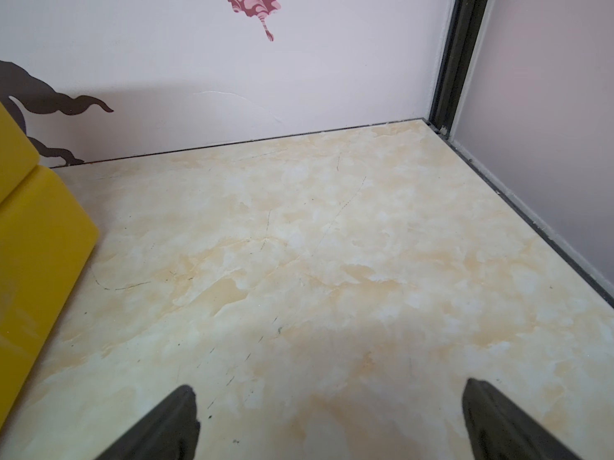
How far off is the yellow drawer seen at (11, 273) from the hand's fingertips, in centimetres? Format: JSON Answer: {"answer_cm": 22.7}
